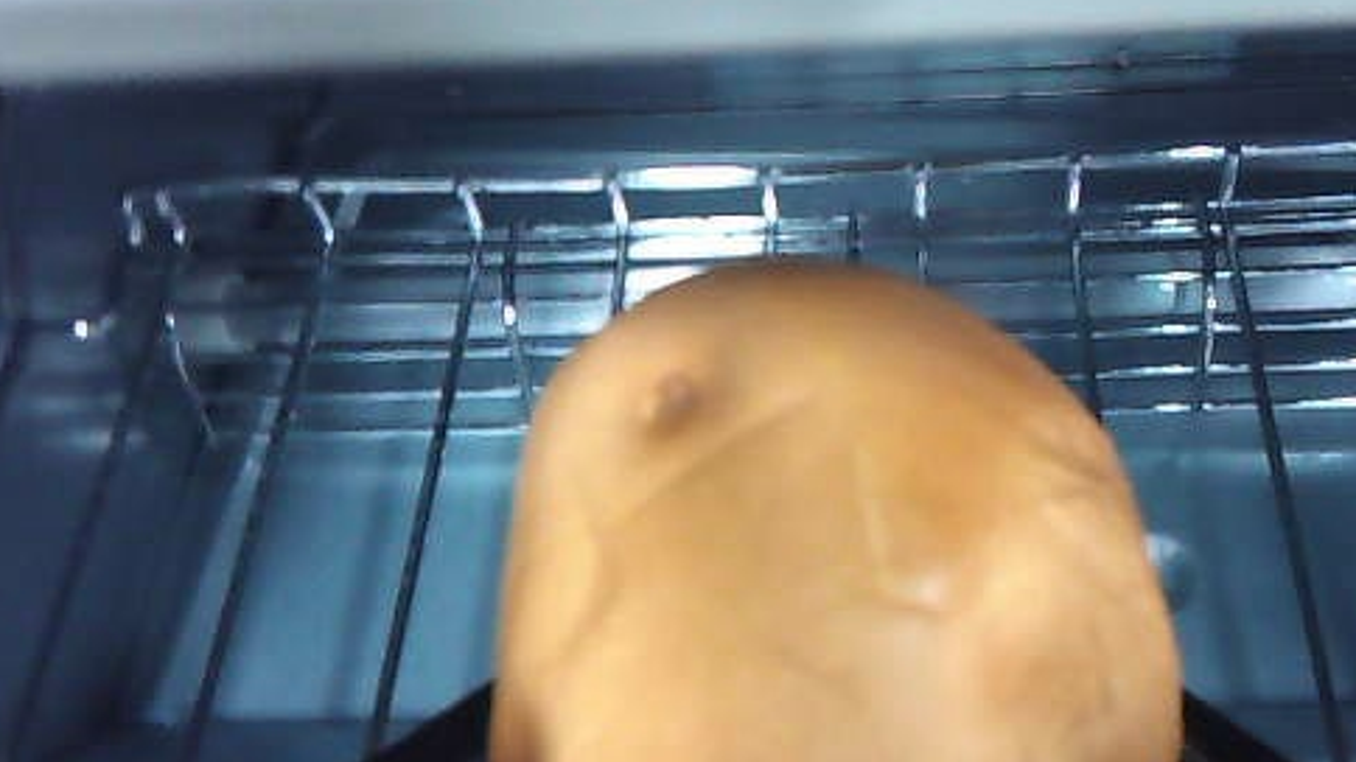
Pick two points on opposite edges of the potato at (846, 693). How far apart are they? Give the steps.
Physical size ≈ 5.2 cm
Endpoints: (494, 693), (1180, 693)
Apparent size = 1180 - 494 = 686 px
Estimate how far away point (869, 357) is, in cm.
9.1
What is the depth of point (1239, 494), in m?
0.223
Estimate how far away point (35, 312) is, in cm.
19.7
